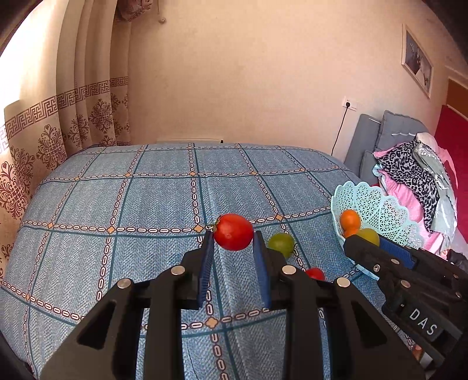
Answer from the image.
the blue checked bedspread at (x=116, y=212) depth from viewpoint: 0.230 meters
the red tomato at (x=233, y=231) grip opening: 0.027 meters
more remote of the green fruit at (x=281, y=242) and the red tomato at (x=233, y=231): the green fruit
